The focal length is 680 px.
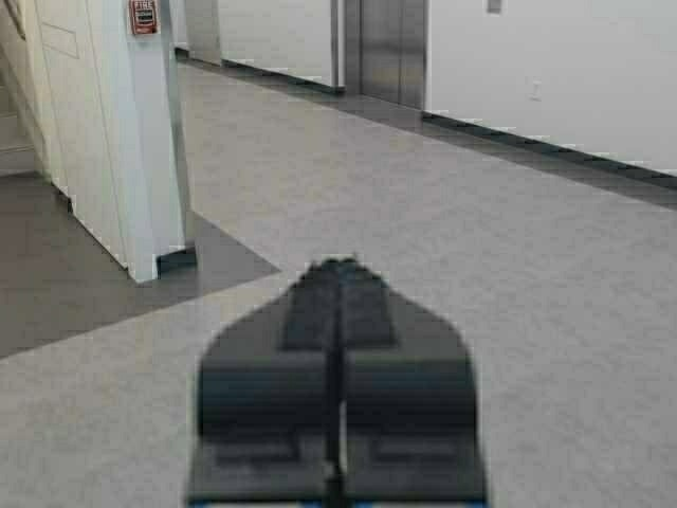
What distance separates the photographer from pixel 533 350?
2.12 m

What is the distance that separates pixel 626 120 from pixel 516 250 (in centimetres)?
137.0

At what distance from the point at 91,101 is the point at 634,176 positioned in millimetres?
2761

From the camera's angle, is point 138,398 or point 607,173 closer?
point 138,398

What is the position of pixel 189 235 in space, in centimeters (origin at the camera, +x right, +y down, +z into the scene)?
(-68.3, -0.6, 266.8)

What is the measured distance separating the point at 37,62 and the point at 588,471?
2.77 metres

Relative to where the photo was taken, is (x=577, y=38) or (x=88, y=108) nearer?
(x=88, y=108)

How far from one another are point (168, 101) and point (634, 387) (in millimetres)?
1805

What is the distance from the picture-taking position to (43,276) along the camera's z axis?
2635mm

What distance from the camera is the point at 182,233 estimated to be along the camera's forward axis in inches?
104.26

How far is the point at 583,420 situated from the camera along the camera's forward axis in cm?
178.9

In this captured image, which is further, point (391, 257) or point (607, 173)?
point (607, 173)

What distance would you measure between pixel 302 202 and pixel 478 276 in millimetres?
1106

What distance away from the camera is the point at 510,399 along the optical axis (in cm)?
188.4

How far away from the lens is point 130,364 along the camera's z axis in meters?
2.07

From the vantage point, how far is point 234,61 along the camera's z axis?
7226mm

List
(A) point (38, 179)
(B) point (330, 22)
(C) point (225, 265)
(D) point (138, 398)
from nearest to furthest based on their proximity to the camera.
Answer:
(D) point (138, 398)
(C) point (225, 265)
(A) point (38, 179)
(B) point (330, 22)

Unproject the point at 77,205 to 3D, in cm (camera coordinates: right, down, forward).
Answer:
(-129.0, -14.0, 307.5)

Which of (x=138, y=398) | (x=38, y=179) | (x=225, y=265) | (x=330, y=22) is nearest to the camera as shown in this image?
(x=138, y=398)

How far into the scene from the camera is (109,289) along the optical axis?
252.9cm

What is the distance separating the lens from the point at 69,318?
2341 millimetres

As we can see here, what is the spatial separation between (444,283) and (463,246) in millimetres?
368

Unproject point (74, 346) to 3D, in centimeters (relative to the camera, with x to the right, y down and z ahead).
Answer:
(-91.9, 34.7, 216.6)
